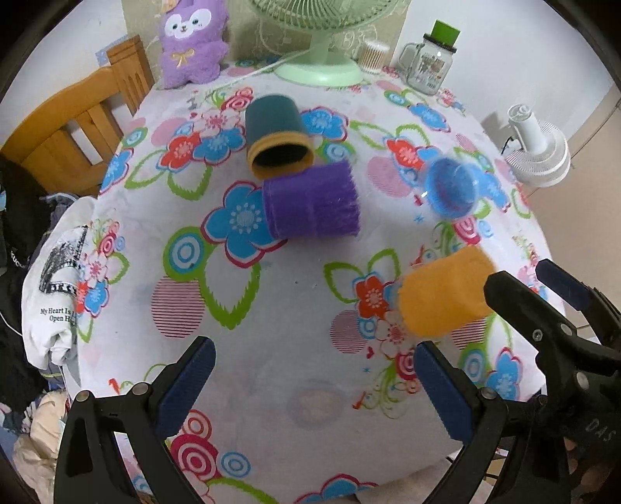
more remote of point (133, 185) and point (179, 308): Point (133, 185).
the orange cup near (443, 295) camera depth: 15 cm.
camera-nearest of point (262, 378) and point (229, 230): Point (262, 378).
